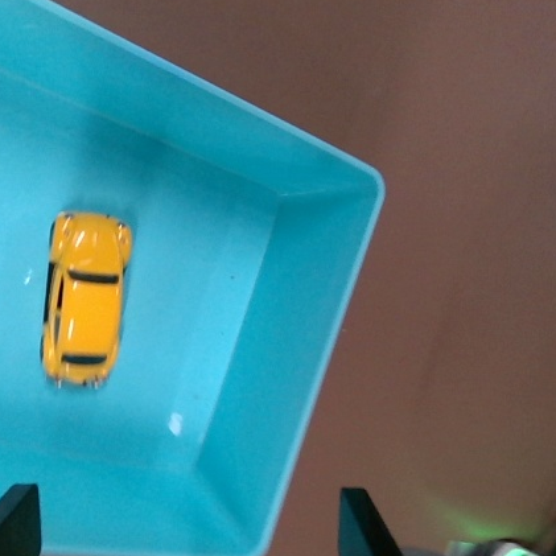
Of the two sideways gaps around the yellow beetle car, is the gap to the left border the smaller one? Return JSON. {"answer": "yes"}
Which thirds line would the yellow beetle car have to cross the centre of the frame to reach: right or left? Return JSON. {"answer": "right"}
